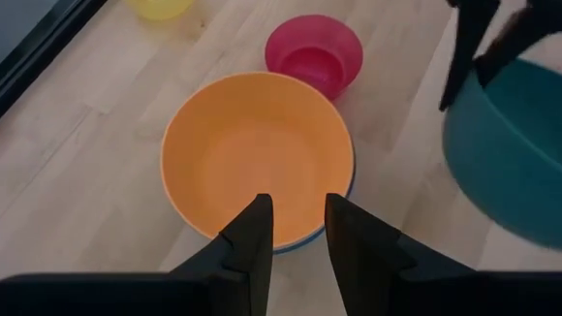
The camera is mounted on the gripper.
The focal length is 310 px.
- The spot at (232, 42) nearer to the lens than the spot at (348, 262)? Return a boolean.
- False
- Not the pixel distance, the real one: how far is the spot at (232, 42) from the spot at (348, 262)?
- ~422 mm
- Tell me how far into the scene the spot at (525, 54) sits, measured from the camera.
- ~436 mm
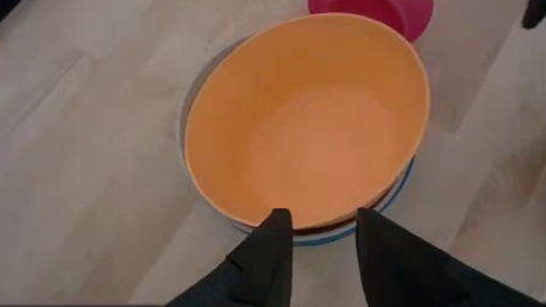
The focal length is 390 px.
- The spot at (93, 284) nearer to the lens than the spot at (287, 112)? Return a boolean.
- False
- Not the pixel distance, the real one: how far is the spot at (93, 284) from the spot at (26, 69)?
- ~239 mm
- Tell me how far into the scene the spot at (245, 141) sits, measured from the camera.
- ~284 mm
